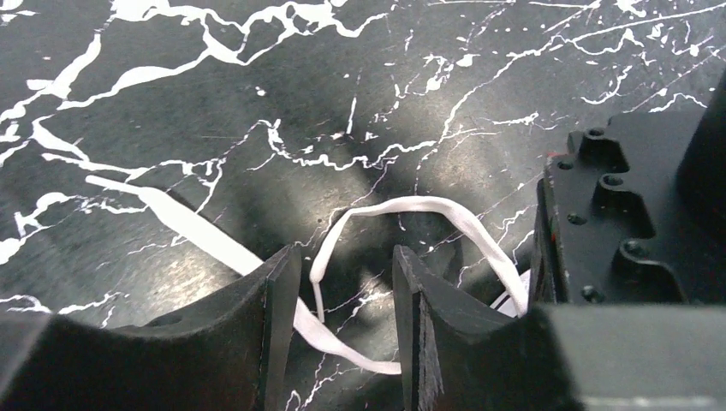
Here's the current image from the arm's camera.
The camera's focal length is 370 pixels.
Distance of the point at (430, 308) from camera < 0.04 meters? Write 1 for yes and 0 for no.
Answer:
0
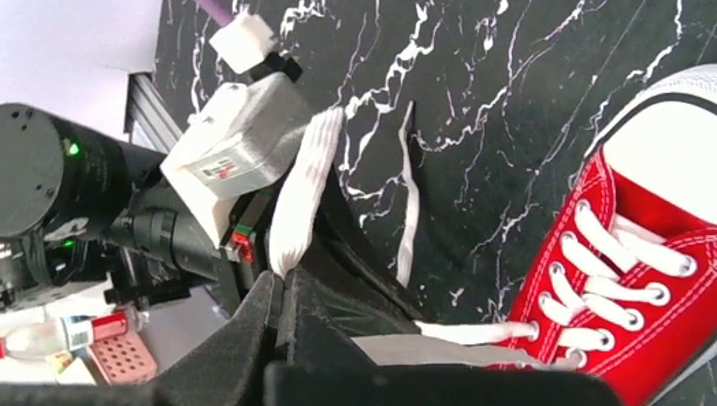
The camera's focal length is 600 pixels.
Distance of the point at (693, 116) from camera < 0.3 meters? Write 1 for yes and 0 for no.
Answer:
1
